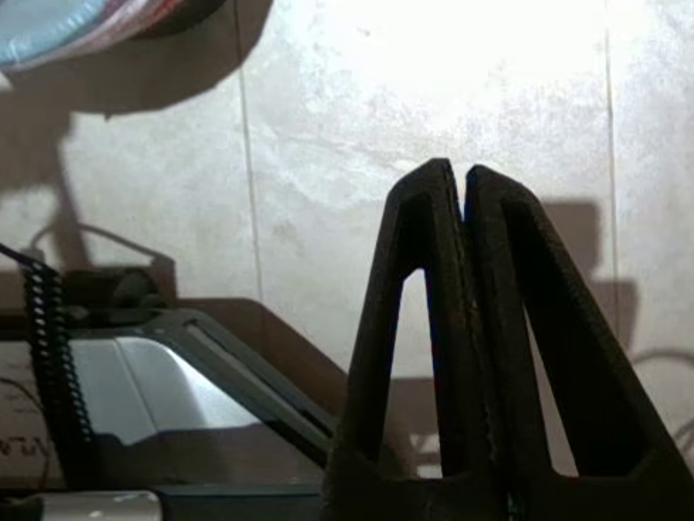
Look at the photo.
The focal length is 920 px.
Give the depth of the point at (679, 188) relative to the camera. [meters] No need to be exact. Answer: Approximately 0.74 m
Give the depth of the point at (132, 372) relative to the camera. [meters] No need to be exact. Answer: Approximately 0.57 m
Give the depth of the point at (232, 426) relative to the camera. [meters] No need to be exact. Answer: Approximately 0.57 m
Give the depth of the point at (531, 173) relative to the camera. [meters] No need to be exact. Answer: Approximately 0.75 m
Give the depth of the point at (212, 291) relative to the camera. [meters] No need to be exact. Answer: Approximately 0.82 m
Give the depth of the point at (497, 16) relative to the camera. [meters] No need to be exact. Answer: Approximately 0.74 m
